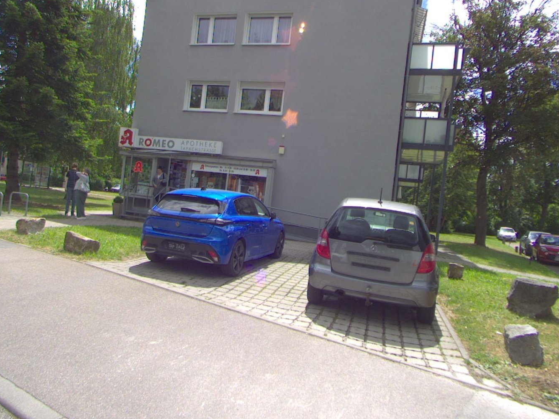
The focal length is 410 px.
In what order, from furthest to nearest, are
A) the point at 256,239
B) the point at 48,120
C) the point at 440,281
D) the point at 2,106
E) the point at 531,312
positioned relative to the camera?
the point at 48,120 → the point at 2,106 → the point at 256,239 → the point at 531,312 → the point at 440,281

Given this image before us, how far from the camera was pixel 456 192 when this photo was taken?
130 ft

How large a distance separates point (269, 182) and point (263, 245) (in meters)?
7.88

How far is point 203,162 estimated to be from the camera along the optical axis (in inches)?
666

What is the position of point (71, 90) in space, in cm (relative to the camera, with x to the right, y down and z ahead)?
(-848, -465, 1639)

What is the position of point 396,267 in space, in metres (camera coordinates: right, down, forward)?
(1.52, 0.72, 5.47)

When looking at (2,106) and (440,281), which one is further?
(2,106)

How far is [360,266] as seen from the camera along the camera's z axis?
18.5 feet

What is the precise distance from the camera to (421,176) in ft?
89.3

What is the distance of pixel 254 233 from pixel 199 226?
1.43 metres

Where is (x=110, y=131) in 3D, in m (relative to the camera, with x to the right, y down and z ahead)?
(-9.60, -4.24, 22.96)

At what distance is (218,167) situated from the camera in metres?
16.8

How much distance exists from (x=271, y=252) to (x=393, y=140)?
27.4 ft

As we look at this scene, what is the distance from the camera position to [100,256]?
7.60 metres

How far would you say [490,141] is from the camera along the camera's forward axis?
23.9 m

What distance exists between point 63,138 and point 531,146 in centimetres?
2471

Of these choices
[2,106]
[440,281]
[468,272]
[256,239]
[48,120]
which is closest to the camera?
[440,281]

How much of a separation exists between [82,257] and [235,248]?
2704 millimetres

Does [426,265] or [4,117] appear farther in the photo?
[4,117]

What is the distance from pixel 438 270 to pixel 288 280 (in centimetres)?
292

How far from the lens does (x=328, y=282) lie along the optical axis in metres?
5.61

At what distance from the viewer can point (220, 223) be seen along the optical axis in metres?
6.82

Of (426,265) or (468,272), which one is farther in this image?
(468,272)
